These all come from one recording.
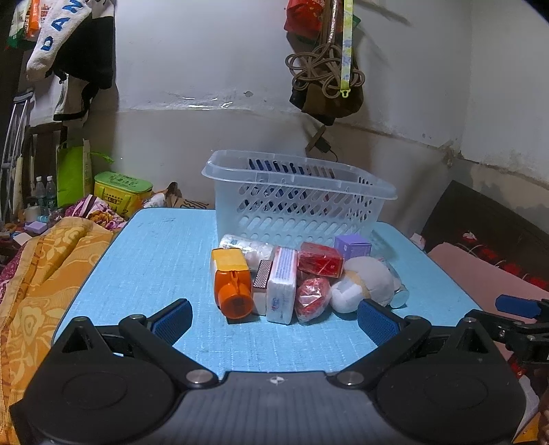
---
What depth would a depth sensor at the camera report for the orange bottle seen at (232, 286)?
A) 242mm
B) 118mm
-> A
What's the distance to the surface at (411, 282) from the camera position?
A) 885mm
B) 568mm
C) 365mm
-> C
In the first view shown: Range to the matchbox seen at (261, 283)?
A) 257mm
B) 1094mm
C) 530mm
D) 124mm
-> A
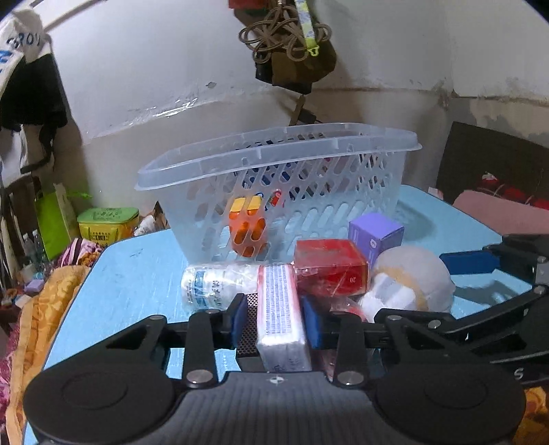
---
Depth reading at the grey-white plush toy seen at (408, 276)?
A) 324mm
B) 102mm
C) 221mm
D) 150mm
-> D
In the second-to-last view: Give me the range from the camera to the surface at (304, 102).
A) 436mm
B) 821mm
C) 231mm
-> B
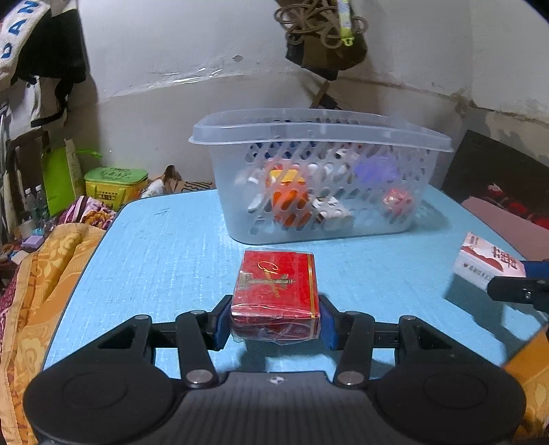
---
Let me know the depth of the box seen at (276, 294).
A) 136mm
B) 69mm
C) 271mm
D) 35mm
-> A
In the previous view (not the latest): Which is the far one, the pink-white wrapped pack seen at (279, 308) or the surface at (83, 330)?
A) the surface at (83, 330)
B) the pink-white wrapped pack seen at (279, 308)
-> A
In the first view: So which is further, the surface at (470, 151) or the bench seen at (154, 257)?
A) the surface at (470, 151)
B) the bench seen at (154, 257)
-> A
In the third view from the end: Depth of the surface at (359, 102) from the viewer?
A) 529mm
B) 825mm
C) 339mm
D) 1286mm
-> B
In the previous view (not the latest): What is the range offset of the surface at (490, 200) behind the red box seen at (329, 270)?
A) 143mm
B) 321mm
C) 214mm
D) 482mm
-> D
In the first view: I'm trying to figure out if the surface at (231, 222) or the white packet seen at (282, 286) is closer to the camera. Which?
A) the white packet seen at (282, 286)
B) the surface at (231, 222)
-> A
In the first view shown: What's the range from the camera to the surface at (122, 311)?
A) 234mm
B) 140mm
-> A
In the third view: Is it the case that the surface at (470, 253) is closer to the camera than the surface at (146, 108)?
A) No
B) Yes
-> B
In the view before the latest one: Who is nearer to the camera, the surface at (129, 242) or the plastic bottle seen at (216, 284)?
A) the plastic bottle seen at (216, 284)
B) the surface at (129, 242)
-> A
